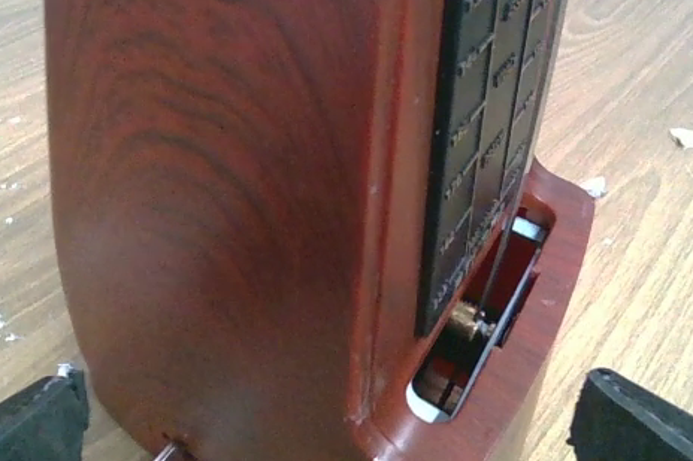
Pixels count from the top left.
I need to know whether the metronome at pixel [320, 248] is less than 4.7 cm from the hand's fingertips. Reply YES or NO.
YES

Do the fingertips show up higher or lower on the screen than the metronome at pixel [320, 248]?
lower

